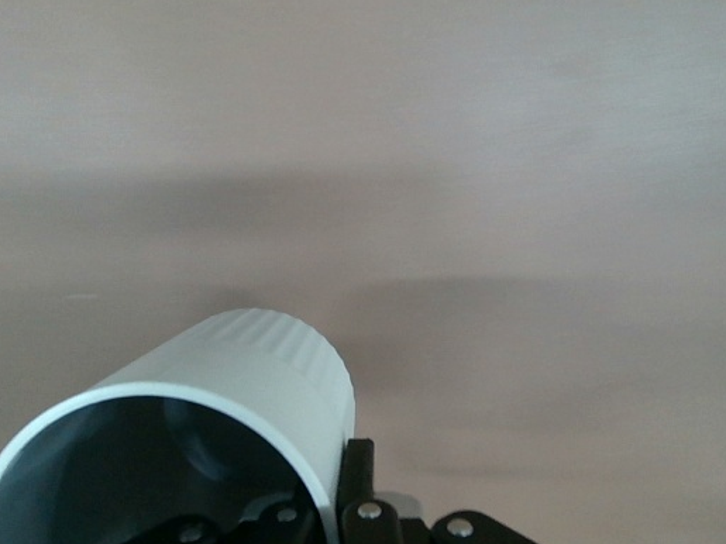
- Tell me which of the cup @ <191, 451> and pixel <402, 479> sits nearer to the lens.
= cup @ <191, 451>
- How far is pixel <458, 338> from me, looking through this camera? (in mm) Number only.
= 274
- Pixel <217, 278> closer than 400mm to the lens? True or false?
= True
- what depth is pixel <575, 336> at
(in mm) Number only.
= 269
